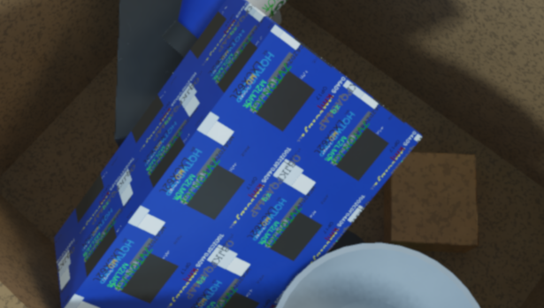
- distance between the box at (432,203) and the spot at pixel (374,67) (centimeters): 13.6
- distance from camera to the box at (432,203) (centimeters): 47.9
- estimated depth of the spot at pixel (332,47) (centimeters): 56.0
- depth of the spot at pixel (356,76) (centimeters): 55.2
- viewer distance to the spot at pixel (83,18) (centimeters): 48.8
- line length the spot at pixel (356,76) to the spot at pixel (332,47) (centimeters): 3.4
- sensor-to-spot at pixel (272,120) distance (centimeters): 29.7
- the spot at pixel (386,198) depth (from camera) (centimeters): 50.9
